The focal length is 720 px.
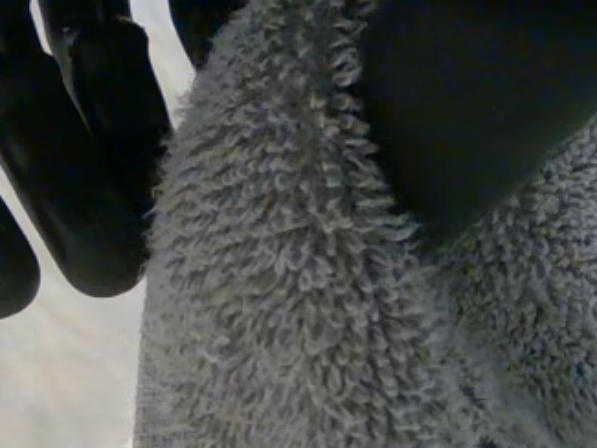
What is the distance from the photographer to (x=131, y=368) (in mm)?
751

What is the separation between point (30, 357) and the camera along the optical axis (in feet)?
2.285

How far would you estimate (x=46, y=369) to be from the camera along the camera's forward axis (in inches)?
27.72

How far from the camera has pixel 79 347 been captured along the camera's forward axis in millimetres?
723

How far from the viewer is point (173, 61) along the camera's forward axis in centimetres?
79.5

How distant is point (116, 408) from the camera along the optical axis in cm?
74.0
